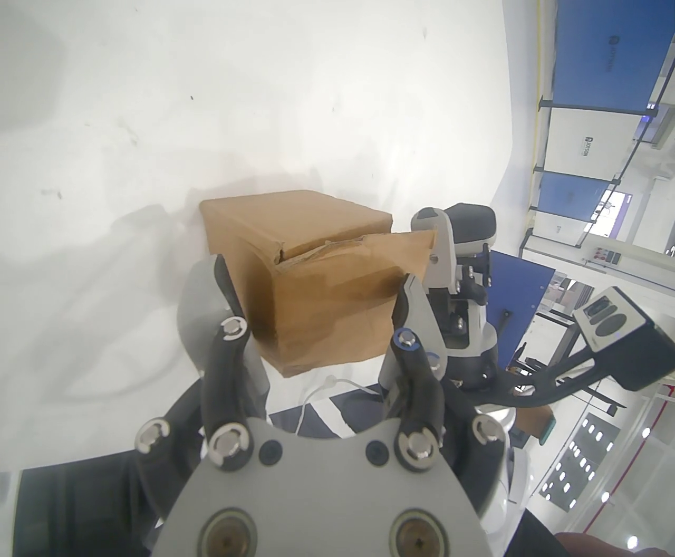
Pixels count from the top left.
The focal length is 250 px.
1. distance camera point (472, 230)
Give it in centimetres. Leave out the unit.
22.9
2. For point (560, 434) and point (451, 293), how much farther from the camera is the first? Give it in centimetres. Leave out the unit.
378.6
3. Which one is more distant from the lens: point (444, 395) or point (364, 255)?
point (364, 255)
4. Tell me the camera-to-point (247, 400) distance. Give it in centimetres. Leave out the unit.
7.4
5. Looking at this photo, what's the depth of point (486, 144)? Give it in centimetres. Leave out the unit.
43.9
